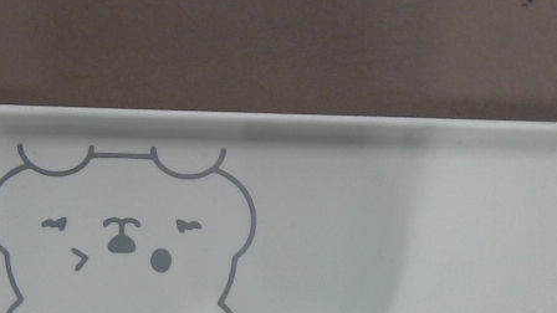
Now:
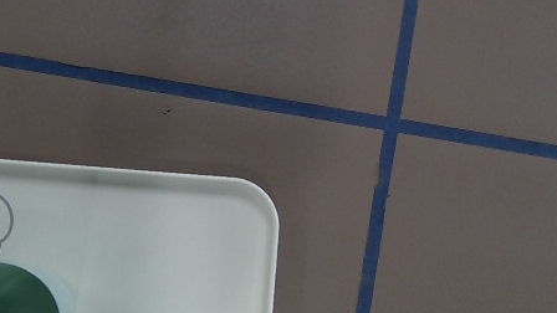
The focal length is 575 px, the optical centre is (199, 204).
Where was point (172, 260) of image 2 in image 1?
[530, 271]
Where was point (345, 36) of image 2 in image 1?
out of view
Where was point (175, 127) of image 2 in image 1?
[544, 30]
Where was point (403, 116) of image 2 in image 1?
out of view
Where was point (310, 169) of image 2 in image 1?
out of view
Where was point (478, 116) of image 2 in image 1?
out of view
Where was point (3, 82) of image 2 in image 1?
out of view
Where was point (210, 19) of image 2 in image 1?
out of view
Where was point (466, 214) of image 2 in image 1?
out of view
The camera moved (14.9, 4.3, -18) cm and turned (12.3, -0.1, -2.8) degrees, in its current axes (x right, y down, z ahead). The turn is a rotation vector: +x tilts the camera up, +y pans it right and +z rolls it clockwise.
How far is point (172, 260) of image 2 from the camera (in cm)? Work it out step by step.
Same point in image 1: (530, 271)
Lens distortion: small
Without the rotation = (530, 271) rotated by (-12.3, 0.1, 2.8) degrees = (542, 419)
Shift in x = 542 − 172 = 370 px
Pixels from centre = 542 − 199 = 343 px
Depth = (focal length × move right − pixels from centre × move ahead) ÷ shift = (575 × 14.9 − 343 × (-18)) ÷ 370 = (8567.5 − (-6174)) ÷ 370 = 14741.5 ÷ 370 = 39.8 cm
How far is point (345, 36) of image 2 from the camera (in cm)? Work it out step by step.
Same point in image 1: out of view, so can't triangulate
Estimated depth ≈ 41.1 cm
